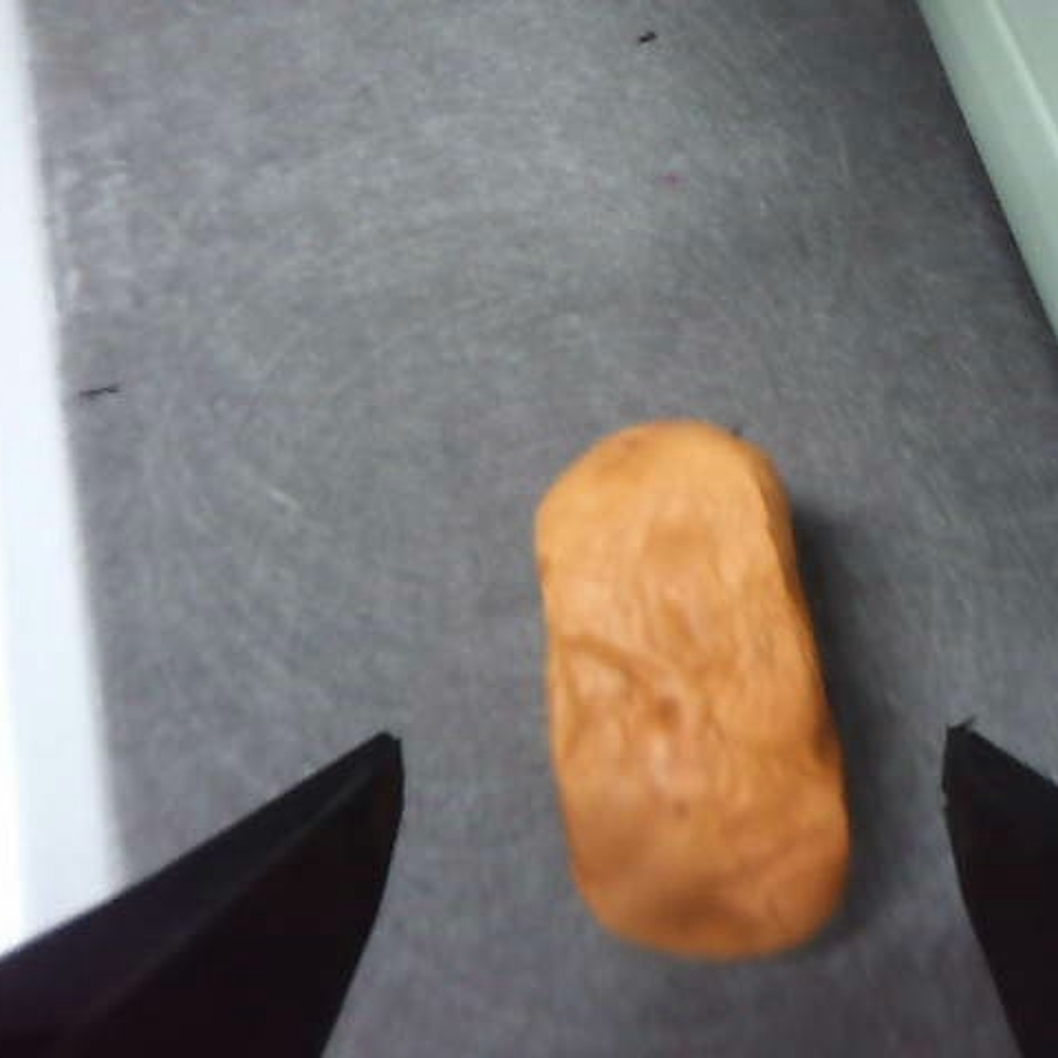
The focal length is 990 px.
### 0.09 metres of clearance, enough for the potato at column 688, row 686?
Yes

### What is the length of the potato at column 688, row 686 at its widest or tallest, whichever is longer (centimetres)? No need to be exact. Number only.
10

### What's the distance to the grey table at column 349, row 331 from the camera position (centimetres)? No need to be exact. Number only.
23

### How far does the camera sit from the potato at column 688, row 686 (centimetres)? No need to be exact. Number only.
17

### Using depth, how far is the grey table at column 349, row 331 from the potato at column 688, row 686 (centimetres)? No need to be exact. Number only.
13

